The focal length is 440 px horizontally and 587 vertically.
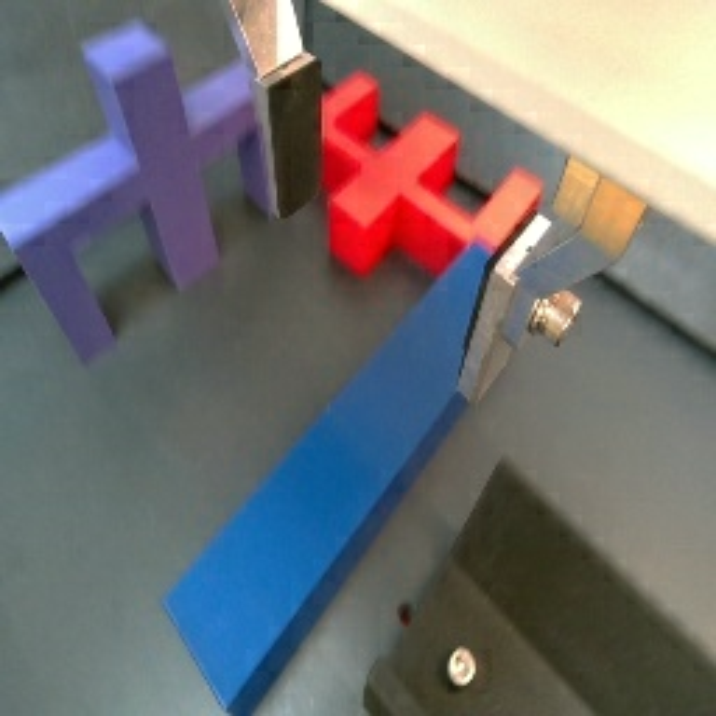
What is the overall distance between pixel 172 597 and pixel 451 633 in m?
0.110

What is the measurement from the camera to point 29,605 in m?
0.187

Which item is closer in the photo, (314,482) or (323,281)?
(314,482)

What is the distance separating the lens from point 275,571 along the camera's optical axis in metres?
0.159

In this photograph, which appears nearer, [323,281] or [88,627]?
[88,627]

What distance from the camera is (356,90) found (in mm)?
321

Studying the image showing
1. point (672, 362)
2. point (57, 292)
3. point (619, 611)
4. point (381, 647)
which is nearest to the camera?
point (619, 611)

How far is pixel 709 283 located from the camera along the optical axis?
24.9cm

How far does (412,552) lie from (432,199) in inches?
6.14

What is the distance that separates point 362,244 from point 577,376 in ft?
0.446

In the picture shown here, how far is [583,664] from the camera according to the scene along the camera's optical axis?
167 mm

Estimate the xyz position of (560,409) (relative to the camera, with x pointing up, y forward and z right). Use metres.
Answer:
(-0.020, 0.236, 0.114)

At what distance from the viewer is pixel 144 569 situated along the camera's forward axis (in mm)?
195

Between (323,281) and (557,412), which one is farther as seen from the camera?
(323,281)

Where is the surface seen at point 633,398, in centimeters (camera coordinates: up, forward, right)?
(-1.5, 24.0, 15.7)

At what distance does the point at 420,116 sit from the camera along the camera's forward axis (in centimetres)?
32.1

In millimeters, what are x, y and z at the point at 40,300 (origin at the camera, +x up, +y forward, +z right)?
(28, 267, -190)

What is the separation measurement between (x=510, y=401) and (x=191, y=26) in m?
0.307

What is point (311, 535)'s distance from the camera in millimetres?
165

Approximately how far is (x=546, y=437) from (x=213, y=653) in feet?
0.575

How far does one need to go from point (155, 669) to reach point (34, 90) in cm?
27.2

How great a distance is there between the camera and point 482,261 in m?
0.235

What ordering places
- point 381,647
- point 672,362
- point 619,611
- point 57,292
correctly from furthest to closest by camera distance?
point 672,362, point 57,292, point 381,647, point 619,611
